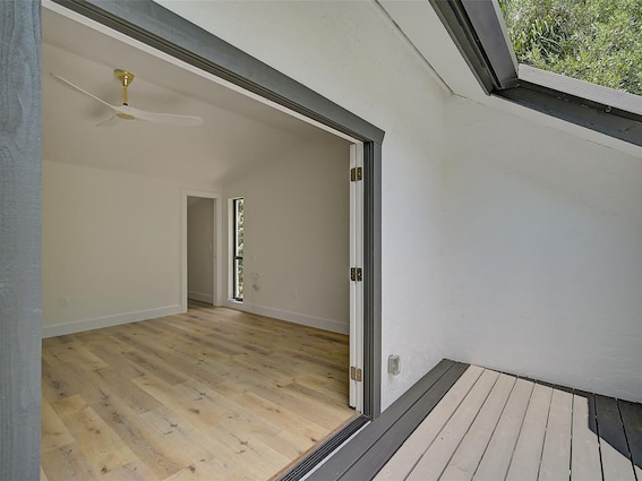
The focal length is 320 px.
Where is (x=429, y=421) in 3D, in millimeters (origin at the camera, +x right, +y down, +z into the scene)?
(747, 1238, 2137)

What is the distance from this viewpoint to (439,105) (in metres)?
3.07

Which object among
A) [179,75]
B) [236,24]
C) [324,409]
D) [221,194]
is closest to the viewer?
[236,24]

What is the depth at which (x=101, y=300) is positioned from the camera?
4.63 m

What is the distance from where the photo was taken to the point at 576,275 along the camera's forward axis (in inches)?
99.3

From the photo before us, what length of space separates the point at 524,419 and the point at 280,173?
4.17 meters

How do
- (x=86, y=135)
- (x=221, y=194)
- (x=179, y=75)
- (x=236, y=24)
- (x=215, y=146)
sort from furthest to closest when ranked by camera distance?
1. (x=221, y=194)
2. (x=215, y=146)
3. (x=86, y=135)
4. (x=179, y=75)
5. (x=236, y=24)

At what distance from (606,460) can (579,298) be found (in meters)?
1.22

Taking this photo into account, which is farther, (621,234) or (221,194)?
(221,194)

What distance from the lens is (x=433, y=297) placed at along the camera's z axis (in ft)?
9.79

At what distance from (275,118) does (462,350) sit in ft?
10.9

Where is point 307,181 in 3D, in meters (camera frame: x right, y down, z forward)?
(-0.18, -0.85, 4.59)

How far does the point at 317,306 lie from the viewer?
4.51m

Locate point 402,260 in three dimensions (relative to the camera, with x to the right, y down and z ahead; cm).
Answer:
(65, 16, 249)

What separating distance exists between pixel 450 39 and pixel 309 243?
3066 mm

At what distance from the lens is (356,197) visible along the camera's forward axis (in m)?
2.21

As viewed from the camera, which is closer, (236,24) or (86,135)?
(236,24)

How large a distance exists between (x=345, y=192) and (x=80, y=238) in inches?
142

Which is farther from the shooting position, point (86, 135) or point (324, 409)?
point (86, 135)

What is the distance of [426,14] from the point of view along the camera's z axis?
6.13 feet

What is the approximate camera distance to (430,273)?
116 inches

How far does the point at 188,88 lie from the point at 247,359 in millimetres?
2750

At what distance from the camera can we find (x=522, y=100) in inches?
99.6
